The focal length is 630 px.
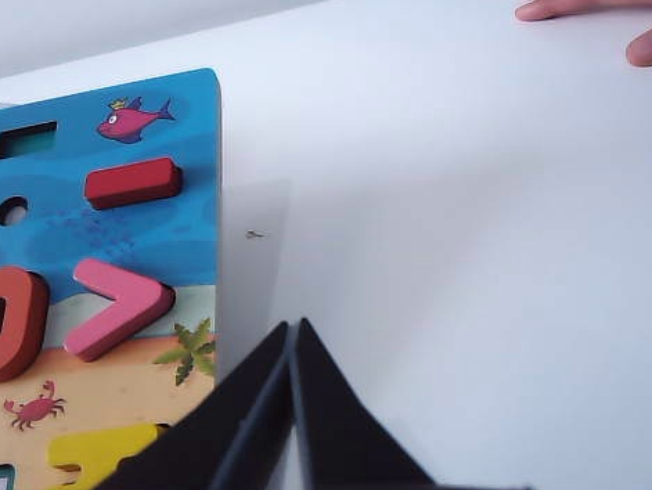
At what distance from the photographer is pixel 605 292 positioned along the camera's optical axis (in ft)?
0.751

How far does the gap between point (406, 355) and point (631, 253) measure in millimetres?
96

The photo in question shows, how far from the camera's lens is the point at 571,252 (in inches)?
9.73

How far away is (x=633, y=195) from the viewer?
263 mm

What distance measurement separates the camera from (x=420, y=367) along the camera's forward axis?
0.726 feet

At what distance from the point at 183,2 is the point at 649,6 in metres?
0.377

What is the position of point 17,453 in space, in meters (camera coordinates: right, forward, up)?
(-0.096, 0.199, -0.065)

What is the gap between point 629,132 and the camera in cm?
29.7

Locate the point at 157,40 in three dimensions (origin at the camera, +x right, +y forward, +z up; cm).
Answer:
(-15.6, 58.1, 18.9)

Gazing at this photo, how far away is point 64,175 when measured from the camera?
24.4cm

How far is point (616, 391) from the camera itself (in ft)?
0.655

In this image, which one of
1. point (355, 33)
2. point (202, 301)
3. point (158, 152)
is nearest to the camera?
point (202, 301)

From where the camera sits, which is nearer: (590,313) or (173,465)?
(173,465)

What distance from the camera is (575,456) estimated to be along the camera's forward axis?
7.37 inches

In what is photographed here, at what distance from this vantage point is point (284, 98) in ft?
1.316

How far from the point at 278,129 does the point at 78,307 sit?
0.189m

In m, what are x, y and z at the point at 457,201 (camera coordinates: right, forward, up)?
(0.060, 0.285, 0.020)

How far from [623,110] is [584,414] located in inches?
7.03

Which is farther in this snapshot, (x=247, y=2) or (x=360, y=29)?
(x=247, y=2)

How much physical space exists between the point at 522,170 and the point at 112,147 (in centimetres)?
18.1

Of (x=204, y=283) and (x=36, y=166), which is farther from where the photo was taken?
(x=36, y=166)

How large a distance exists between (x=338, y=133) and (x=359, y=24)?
0.507ft

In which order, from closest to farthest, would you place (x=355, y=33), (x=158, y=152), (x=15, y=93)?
(x=158, y=152) → (x=355, y=33) → (x=15, y=93)
